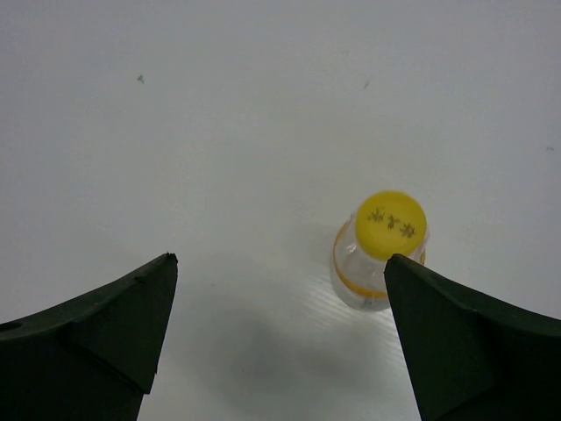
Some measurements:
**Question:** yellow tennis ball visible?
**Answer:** nope

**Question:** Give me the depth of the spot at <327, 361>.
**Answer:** 27 centimeters

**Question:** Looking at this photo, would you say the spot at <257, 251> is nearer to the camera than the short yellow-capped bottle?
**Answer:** nope

